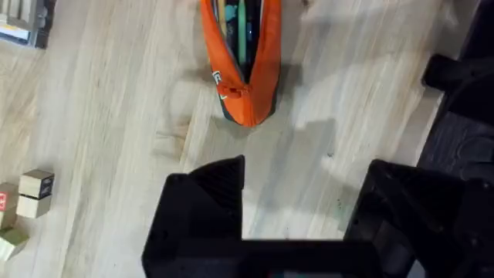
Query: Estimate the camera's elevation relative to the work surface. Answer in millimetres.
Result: 429
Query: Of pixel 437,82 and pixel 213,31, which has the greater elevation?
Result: pixel 213,31
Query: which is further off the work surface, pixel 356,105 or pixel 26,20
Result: pixel 26,20
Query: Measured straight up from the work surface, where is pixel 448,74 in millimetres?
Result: 30
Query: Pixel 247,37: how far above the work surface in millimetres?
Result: 40
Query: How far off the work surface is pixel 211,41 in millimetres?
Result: 58
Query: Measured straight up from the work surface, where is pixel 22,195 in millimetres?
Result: 31
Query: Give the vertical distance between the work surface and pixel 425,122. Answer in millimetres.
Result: 0
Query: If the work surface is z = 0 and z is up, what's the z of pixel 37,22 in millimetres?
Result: 27
